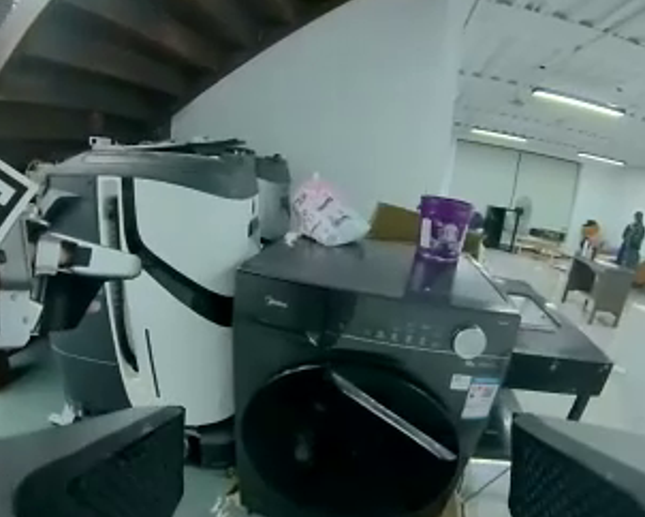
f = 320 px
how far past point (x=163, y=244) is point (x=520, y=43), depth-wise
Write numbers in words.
Six feet
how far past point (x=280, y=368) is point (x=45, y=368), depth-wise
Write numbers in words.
Two feet
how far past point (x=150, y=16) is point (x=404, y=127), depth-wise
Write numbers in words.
Two feet
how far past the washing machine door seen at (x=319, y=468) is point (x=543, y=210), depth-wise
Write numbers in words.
Fourteen feet
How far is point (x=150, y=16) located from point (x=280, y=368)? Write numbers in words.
Five feet
